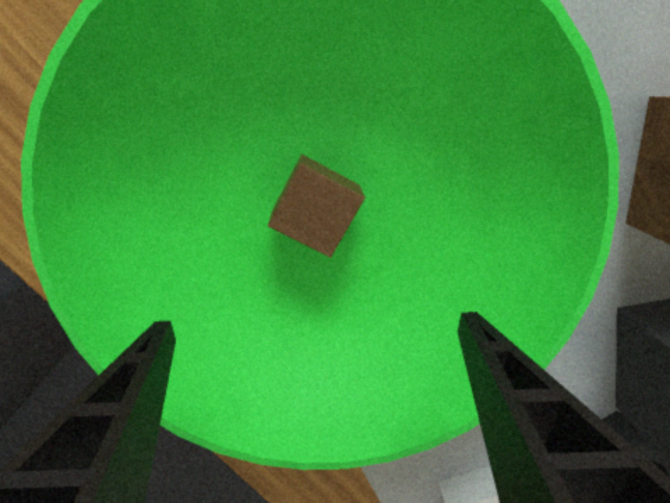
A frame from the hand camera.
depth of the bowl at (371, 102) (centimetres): 18
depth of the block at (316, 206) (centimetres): 17
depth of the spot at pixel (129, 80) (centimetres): 15
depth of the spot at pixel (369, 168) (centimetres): 18
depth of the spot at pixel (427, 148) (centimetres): 18
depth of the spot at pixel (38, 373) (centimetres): 49
